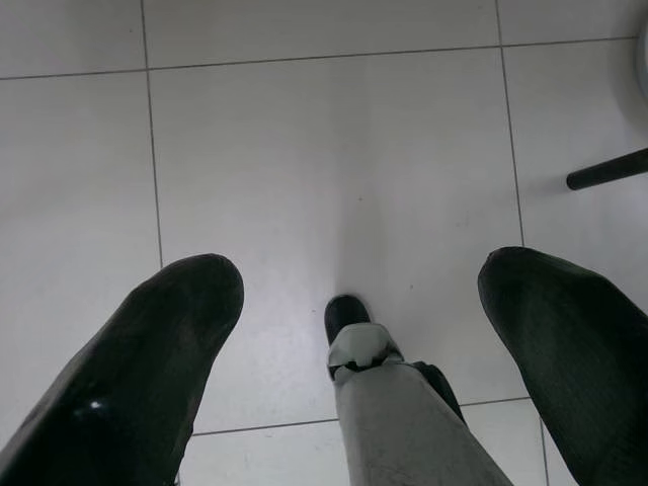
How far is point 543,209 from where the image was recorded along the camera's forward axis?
2.157 feet

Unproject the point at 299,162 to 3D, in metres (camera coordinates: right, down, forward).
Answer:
(-0.046, -0.121, 0.639)

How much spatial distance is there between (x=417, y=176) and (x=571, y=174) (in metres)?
0.248

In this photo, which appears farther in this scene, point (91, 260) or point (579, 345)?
point (91, 260)

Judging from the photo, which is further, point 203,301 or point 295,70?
point 295,70

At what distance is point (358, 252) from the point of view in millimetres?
638

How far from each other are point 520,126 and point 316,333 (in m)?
0.466

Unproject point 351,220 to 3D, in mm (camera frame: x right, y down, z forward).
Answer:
(36, -32, 639)

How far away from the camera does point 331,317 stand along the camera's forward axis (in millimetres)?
602

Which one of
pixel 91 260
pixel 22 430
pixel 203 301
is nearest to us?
pixel 22 430

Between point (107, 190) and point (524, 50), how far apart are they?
2.306ft

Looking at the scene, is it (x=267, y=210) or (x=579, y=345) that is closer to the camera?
(x=579, y=345)

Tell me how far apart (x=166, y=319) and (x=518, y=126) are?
0.708 metres

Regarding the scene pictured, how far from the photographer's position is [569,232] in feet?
2.161

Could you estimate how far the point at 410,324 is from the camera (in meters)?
0.637

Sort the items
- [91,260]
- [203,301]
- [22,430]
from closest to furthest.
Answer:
1. [22,430]
2. [203,301]
3. [91,260]

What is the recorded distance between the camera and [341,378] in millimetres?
325

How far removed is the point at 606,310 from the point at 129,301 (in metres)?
0.082

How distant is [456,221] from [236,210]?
343 mm

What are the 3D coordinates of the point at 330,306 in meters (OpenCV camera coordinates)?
(0.003, 0.099, 0.622)

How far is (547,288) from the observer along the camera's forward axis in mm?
76

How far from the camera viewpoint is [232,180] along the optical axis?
632mm

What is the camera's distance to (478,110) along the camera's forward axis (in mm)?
656
